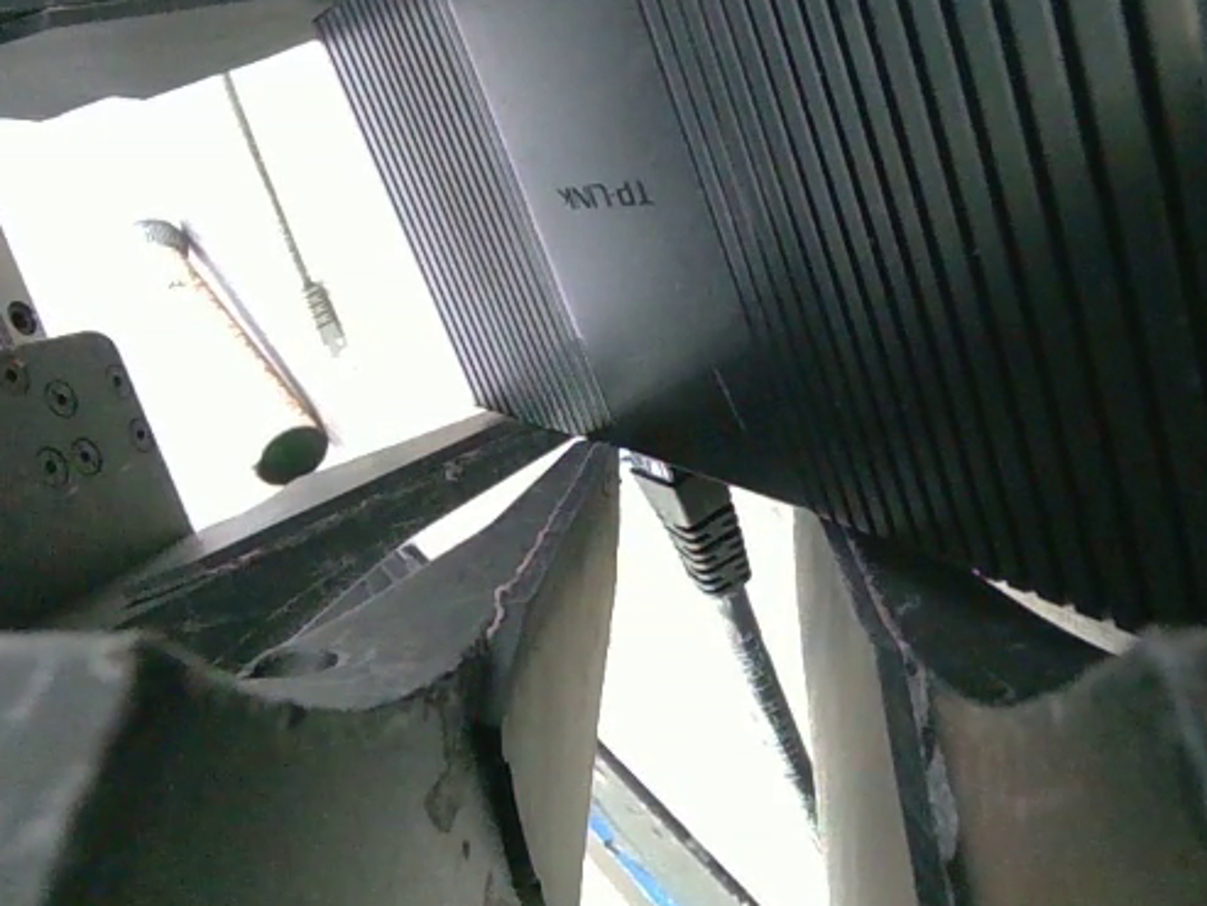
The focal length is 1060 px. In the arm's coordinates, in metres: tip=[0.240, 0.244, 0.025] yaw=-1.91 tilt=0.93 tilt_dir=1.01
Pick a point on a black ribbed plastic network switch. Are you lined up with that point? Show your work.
Black ribbed plastic network switch: pixel (926, 89)
Where the gripper would land if lowered straight down: (699, 464)
Gap right in the image: about 0.043 m
Gap up in the image: about 0.078 m
Image right, in the arm's axes = (cos(yaw), sin(yaw)) = (cos(-1.91), sin(-1.91)) = (-0.333, -0.943)
Image up, in the arm's axes = (-sin(yaw), cos(yaw)) = (0.943, -0.333)
Move = gap right * image right + gap up * image up = 0.043 * (-0.333, -0.943) + 0.078 * (0.943, -0.333) = (0.059, -0.067) m
New position = tip + move = (0.240, 0.244) + (0.059, -0.067) = (0.299, 0.177) m
Distance to move = sqrt(0.059^2 + (-0.067)^2) = 0.089 m
Lined up (within 0.02 m)? 0.089 >= 0.02, so no
